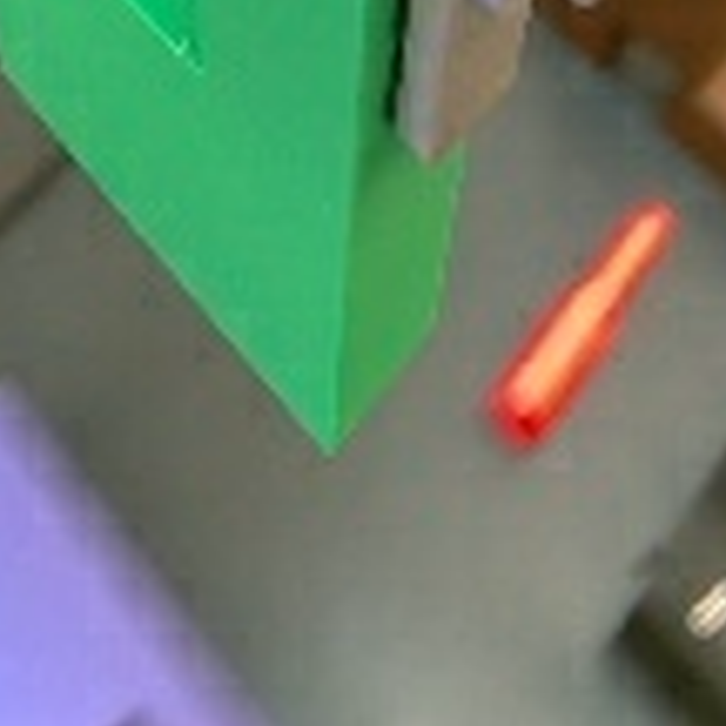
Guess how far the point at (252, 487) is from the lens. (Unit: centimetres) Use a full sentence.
The distance from the camera to the point at (252, 487) is 41.3 cm.
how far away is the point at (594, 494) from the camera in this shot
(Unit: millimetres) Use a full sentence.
The range from the camera to the point at (594, 494) is 425 mm.
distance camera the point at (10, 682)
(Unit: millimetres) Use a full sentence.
The camera is separated from the point at (10, 682) by 325 mm.
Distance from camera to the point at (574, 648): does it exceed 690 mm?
no
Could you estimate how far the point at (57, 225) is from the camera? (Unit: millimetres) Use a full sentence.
Along the camera's viewing axis, the point at (57, 225) is 449 mm out.
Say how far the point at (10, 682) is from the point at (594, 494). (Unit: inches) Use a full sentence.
distance from the point at (10, 682) to the point at (594, 494) is roughly 8.8 in
